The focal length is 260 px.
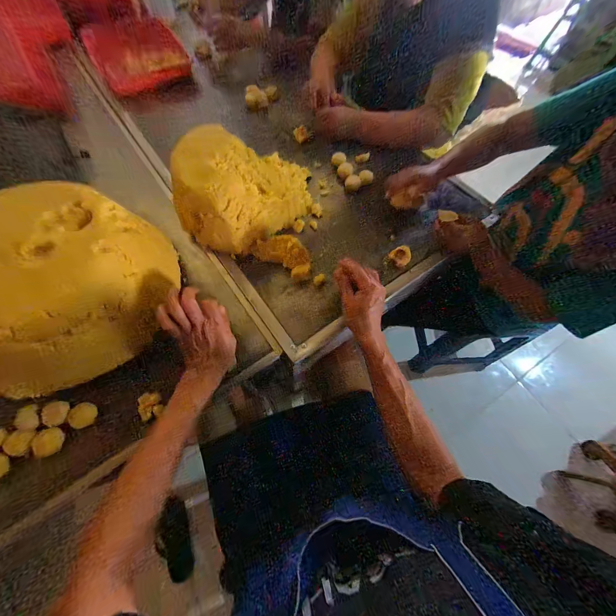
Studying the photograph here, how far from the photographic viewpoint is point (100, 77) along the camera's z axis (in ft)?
2.61

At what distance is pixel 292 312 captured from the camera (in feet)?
1.64

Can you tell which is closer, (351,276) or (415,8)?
(351,276)

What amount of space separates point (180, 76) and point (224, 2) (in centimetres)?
24.8

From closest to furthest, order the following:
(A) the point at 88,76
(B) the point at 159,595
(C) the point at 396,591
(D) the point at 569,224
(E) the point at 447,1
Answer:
(B) the point at 159,595, (C) the point at 396,591, (D) the point at 569,224, (E) the point at 447,1, (A) the point at 88,76

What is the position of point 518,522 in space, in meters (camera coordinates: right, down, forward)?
(0.258, 0.263, 0.321)

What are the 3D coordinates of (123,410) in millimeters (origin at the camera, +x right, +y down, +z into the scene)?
(-258, 143, 366)

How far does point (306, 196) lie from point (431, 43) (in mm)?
477

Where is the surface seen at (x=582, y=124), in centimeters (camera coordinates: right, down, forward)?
(49.4, -33.0, 46.9)

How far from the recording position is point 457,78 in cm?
62.4

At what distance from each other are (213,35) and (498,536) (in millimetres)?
1378

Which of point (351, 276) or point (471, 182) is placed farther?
point (471, 182)

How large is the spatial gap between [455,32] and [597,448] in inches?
59.78

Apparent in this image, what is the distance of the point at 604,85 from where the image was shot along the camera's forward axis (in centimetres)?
44.2

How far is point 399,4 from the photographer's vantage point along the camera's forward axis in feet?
2.04

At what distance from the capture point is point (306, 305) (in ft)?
1.63

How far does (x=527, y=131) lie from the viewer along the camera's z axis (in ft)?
1.86

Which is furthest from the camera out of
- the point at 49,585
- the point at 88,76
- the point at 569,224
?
the point at 88,76

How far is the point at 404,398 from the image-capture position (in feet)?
1.41

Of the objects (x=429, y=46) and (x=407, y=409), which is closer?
(x=407, y=409)

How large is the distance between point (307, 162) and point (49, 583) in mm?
852

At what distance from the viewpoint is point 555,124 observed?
0.53m

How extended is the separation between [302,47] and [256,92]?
31.3 cm
